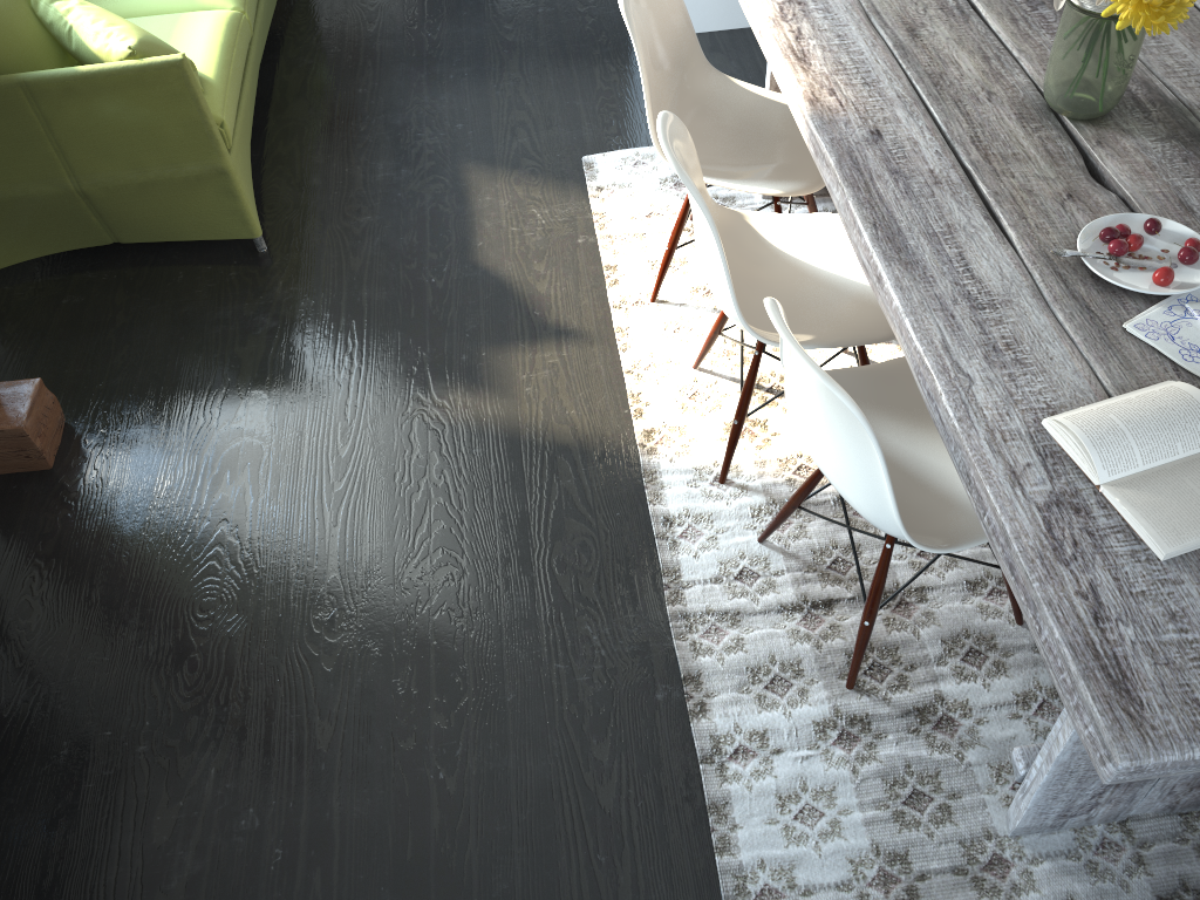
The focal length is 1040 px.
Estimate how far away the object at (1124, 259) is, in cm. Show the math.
Opposite edges: (1056, 254), (1177, 263)
Actual size: about 19.0 cm
Apparent size = sqrt((1177 - 1056)^2 + (263 - 254)^2) = 121 px
Depth = focal length * actual size / apparent size = 1040 * 19.0 / 121 = 163.3 cm
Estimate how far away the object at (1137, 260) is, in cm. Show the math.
Opposite edges: (1086, 255), (1176, 265)
Actual size: about 14.2 cm
Apparent size = sqrt((1176 - 1086)^2 + (265 - 255)^2) = 91 px
Depth = focal length * actual size / apparent size = 1040 * 14.2 / 91 = 162.3 cm
